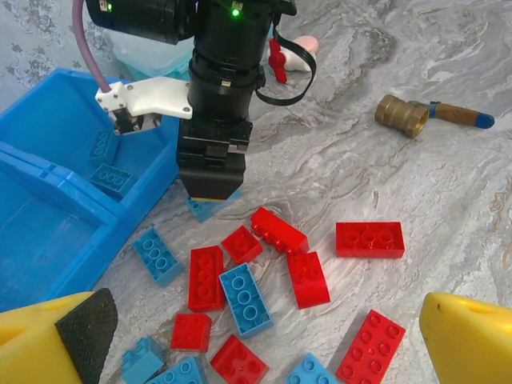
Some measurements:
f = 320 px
Which half of a non-mirrored copy of this photo contains the part of the blue tray at pixel column 66, row 228, left or right?
Answer: left
Pushed sideways the short way to the frame's border, which border does the brass fitting hit, right or left?
Answer: right
In a horizontally flipped copy of this photo, which side of the blue brick at pixel column 251, row 315 would the brass fitting be on: right or left?
Answer: left
